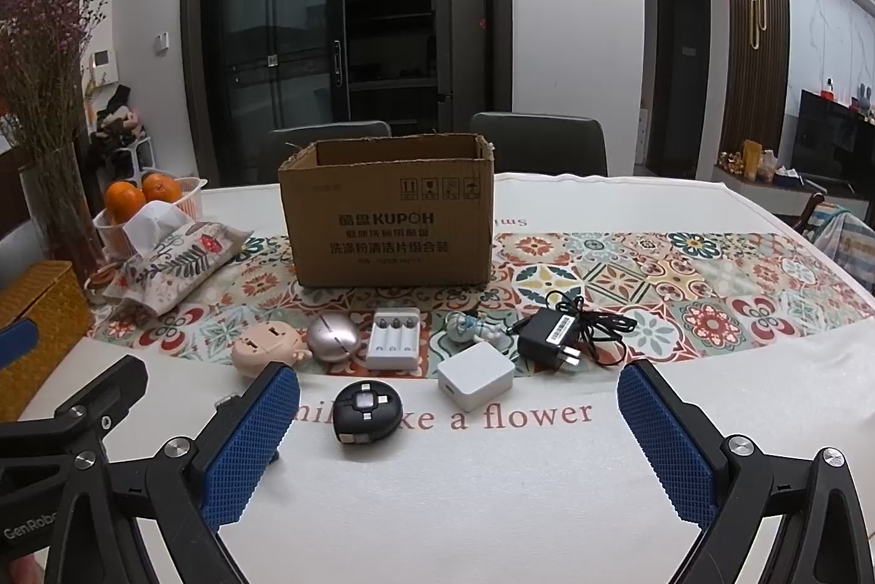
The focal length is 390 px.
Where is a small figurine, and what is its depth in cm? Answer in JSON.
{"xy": [472, 326], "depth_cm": 35.3}
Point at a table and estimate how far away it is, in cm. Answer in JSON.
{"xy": [514, 512], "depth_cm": 21.3}
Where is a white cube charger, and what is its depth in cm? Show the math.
Position in the image: (475, 374)
Opposite edges: (446, 394), (506, 356)
Size in pixels = sqrt((506 - 446)**2 + (394 - 356)**2) = 71 px
Physical size ~ 5.9 cm
Depth = focal length * physical size / size in pixels = 390 * 5.9 / 71 = 32.4 cm
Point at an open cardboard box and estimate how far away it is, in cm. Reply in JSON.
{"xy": [389, 212], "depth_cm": 39.1}
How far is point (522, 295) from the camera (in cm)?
43.1
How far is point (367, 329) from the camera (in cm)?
38.3
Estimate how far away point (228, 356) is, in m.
0.34
